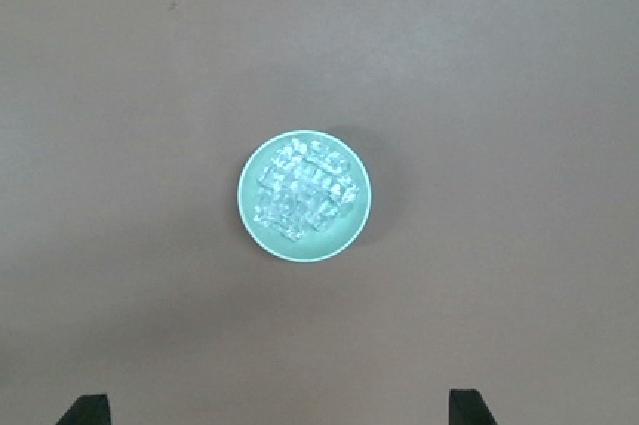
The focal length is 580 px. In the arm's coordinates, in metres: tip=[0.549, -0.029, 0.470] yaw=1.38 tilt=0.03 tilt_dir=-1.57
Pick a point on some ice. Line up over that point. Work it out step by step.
Ice: at (301, 194)
Going straight down, the gripper lands at: (318, 199)
Offset right in the picture ~ -0.017 m
Offset up in the picture ~ 0.005 m
Picture right, in the arm's axes = (cos(yaw), sin(yaw)) = (cos(1.38), sin(1.38)) = (0.190, 0.982)
Picture up, in the arm's axes = (-sin(yaw), cos(yaw)) = (-0.982, 0.190)
Move = offset right * picture right + offset up * picture up = -0.017 * (0.190, 0.982) + 0.005 * (-0.982, 0.190) = (-0.008, -0.016) m
Target = tip + move = (0.549, -0.029) + (-0.008, -0.016) = (0.541, -0.045) m
Length of the move = sqrt((-0.008)**2 + (-0.016)**2) = 0.018 m
Lined up to begin with (within 0.02 m)? 0.018 < 0.02, so yes
